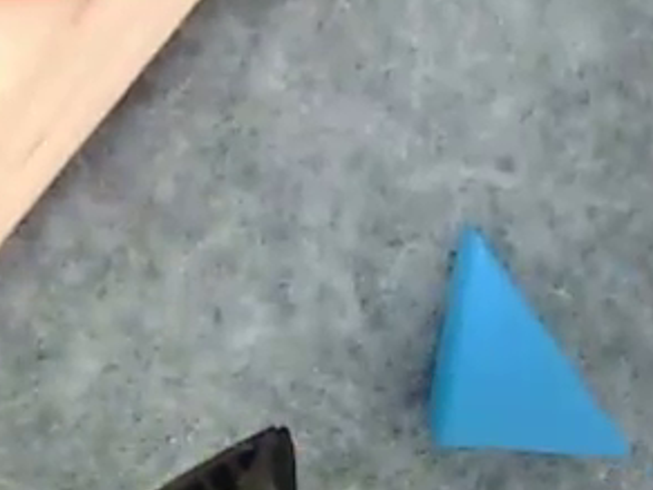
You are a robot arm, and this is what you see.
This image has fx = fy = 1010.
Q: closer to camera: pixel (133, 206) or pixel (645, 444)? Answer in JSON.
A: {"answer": "pixel (133, 206)"}
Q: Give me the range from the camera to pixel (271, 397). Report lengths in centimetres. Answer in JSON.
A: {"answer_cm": 15.9}
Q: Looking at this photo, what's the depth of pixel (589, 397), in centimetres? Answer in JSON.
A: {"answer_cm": 16.2}
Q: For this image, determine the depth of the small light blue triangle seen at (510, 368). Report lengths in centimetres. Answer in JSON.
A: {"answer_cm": 15.7}
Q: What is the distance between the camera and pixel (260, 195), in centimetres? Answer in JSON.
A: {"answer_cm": 15.0}
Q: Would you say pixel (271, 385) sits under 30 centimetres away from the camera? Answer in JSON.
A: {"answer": true}
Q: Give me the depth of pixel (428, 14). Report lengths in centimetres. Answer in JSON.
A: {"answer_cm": 14.8}
